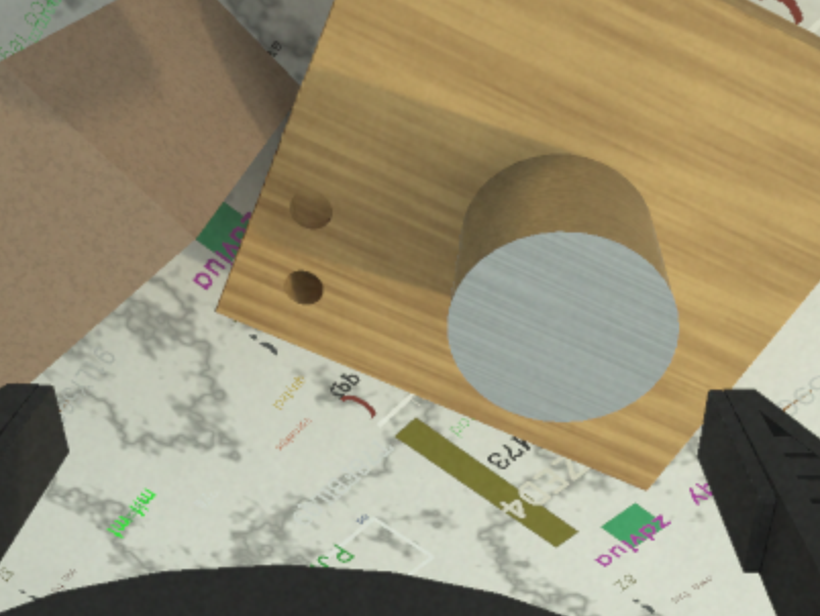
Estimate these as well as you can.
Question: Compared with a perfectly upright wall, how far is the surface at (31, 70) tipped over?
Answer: about 0 deg

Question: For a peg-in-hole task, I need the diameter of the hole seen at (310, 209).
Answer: about 0.4 inches

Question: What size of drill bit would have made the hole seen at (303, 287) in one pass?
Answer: about 0.4 inches

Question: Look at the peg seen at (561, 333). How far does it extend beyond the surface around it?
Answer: about 1.6 inches

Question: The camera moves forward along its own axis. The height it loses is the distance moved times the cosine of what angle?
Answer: about 34 deg

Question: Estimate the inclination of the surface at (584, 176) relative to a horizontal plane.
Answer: about 90 deg

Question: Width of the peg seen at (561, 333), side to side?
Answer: about 1.9 inches

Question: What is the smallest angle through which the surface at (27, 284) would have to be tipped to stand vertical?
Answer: about 90 deg

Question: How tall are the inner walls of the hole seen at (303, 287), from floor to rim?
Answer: about 0.5 inches

